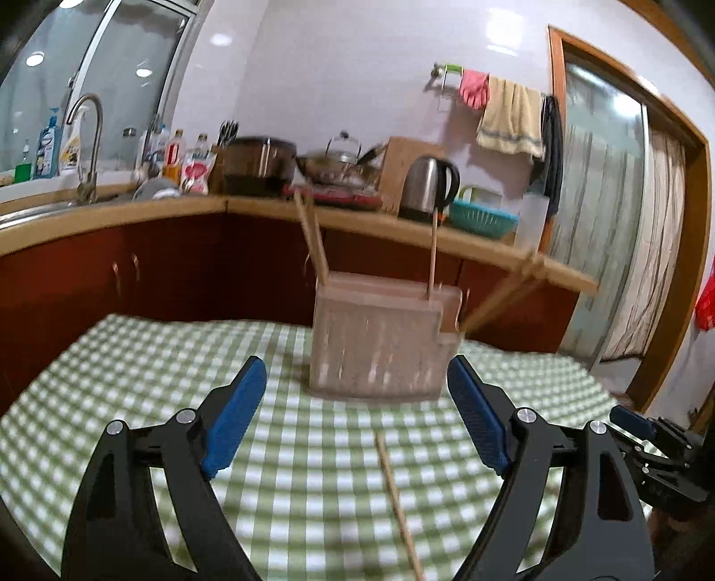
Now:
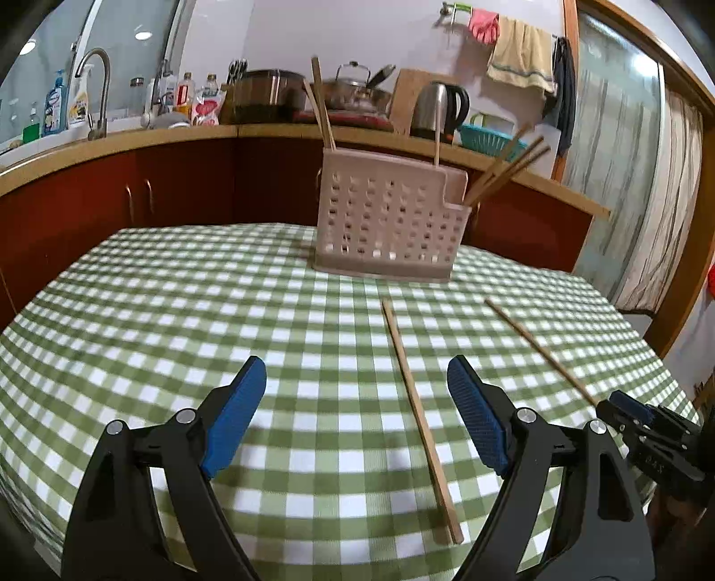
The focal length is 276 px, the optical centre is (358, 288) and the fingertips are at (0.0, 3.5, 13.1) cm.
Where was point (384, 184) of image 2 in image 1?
[378, 323]
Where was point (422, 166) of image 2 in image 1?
[416, 306]
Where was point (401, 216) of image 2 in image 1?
[394, 351]
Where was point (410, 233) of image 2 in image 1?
[402, 366]
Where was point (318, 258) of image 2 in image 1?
[312, 385]
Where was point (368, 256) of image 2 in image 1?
[361, 387]
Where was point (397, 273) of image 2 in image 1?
[389, 398]
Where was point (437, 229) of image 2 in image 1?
[429, 361]
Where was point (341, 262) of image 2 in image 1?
[335, 392]
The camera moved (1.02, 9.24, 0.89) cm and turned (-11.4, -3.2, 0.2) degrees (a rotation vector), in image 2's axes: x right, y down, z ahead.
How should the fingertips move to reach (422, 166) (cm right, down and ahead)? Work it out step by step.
In image 1: (416, 306)
Lens distortion: too large to triangulate
Depth ~ 27.0 cm
Right of the camera ~ 6.9 cm
Down from the camera ~ -13.1 cm
From the fingertips = (right, down, depth) - fingertips = (6.9, -13.1, 27.0) - (0.0, 3.5, 13.1) = (6.9, -16.6, 13.9) cm
Would closing now pinch that exact spot? no
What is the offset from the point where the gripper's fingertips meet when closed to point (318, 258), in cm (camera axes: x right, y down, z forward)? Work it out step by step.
In image 1: (312, 385)
Lens distortion: too large to triangulate
Depth ~ 33.1 cm
Right of the camera = (x - centre x) * depth / focal length = (318 - 358) * 33.1 / 276 = -4.8 cm
Down from the camera = (y - centre y) * depth / focal length = (258 - 288) * 33.1 / 276 = -3.6 cm
From the fingertips = (right, down, depth) - fingertips = (-4.8, -3.6, 33.1) - (0.0, 3.5, 13.1) = (-4.8, -7.1, 20.0) cm
Would closing now pinch that exact spot? no
